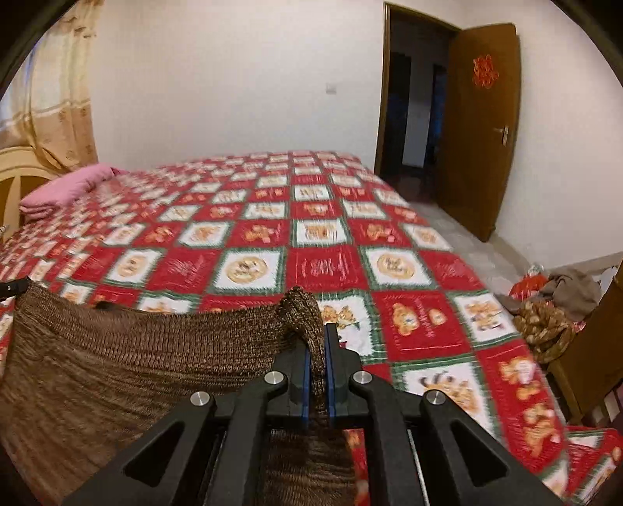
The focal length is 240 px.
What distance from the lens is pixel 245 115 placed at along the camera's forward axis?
153.0cm

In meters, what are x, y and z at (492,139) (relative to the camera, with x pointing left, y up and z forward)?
(-1.434, 1.038, 1.316)

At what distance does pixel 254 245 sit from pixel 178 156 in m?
1.825

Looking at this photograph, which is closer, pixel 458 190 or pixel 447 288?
pixel 447 288

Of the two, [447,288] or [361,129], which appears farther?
[361,129]

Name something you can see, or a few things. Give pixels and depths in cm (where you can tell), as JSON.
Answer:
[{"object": "garment", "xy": [117, 374]}, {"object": "folded pink blanket", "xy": [66, 191]}, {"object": "headboard", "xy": [16, 183]}, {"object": "open brown door", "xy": [479, 129], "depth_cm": 141.9}]

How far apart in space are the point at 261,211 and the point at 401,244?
26.2 centimetres

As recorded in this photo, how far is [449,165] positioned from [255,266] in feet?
7.962

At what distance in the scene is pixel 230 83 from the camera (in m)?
1.344

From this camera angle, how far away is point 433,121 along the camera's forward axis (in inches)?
113.40

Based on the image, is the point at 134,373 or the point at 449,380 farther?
the point at 449,380

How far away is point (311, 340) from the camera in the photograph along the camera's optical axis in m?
0.100

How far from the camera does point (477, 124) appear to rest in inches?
55.93

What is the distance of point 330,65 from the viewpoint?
1378mm

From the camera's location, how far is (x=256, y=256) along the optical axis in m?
0.316

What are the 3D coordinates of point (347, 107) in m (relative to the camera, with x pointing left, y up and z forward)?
(-0.273, 1.293, 1.606)

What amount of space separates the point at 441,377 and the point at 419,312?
0.270 feet

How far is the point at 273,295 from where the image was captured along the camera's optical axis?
25.7 centimetres
